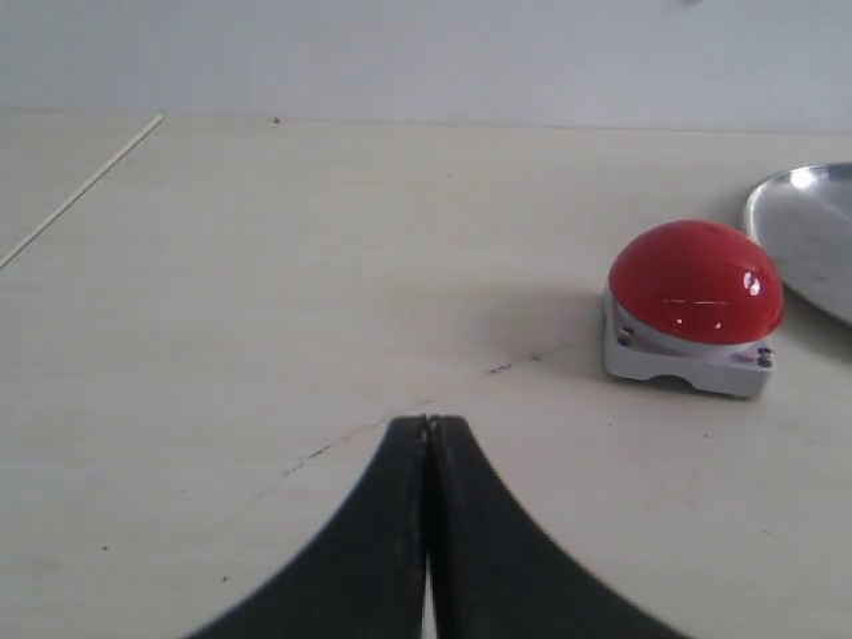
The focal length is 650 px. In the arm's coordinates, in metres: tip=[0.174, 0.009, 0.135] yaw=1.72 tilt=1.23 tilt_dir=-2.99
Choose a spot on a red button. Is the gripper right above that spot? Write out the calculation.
Red button: at (695, 282)
Spot straight below the gripper: below the image
Error right in the image ≈ 0.137 m
Error up in the image ≈ 0.193 m
Image right, in the arm's axes = (cos(yaw), sin(yaw)) = (cos(1.72), sin(1.72)) = (-0.149, 0.989)
Image up, in the arm's axes = (-sin(yaw), cos(yaw)) = (-0.989, -0.149)
Move = error right × image right + error up × image up = 0.137 × (-0.149, 0.989) + 0.193 × (-0.989, -0.149) = (-0.211, 0.107) m
New position = tip + move = (0.174, 0.009) + (-0.211, 0.107) = (-0.037, 0.116) m
Length of the move = √((-0.211)² + 0.107²) = 0.237 m
Lined up (within 0.02 m)? 0.237 ≥ 0.02, so no
